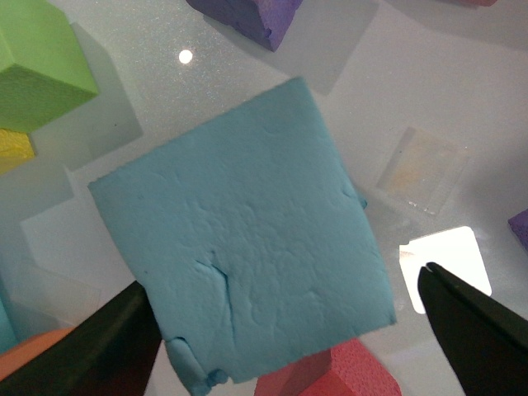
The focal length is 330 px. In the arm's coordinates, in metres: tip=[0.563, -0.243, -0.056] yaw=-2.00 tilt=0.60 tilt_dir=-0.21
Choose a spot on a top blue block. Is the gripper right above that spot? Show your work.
Top blue block: at (237, 222)
Going straight down, the gripper lands at: (292, 271)
Gap right in the image ~ -0.012 m
Gap up in the image ~ 0.015 m
Image right, in the arm's axes = (cos(yaw), sin(yaw)) = (cos(-2.00), sin(-2.00)) = (-0.416, -0.909)
Image up, in the arm's axes = (-sin(yaw), cos(yaw)) = (0.909, -0.416)
Move = gap right * image right + gap up * image up = -0.012 * (-0.416, -0.909) + 0.015 * (0.909, -0.416) = (0.019, 0.005) m
New position = tip + move = (0.563, -0.243) + (0.019, 0.005) = (0.582, -0.238) m
Distance to move = sqrt(0.019**2 + 0.005**2) = 0.01965 m
Lined up (within 0.02 m)? 0.01965 < 0.02, so yes
